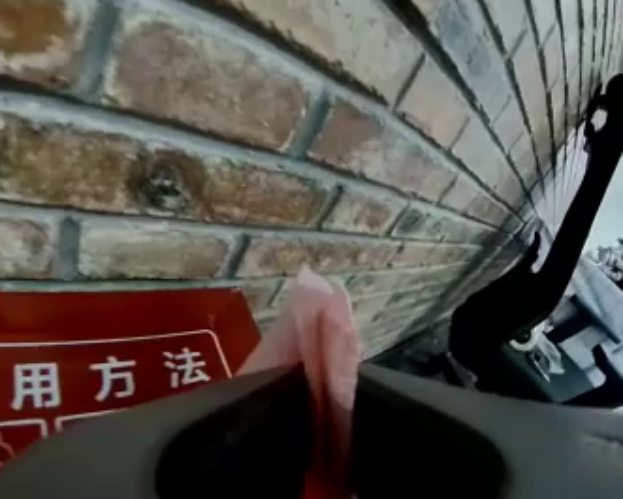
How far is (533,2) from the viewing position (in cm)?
17.9

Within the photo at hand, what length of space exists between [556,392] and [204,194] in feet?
2.871

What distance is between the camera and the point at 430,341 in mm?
1292

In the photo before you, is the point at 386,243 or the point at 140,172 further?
the point at 386,243

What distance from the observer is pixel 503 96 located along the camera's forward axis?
0.870 ft

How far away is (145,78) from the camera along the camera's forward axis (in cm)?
10.4

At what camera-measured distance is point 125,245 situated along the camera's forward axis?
6.31 inches

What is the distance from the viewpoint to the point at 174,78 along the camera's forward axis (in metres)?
0.111

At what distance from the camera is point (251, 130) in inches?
6.02

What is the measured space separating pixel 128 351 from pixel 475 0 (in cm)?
33.3

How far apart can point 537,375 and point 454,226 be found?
49.8cm

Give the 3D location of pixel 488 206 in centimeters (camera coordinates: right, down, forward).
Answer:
(34.4, -8.0, 49.7)

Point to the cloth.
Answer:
[324,400]

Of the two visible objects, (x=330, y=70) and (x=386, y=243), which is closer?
(x=330, y=70)

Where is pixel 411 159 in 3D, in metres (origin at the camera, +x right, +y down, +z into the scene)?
(0.096, -0.086, 0.255)

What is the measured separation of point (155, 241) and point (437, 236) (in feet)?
1.349

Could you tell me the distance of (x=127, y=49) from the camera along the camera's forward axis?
3.59 inches

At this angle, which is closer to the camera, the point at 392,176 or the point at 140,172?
the point at 140,172
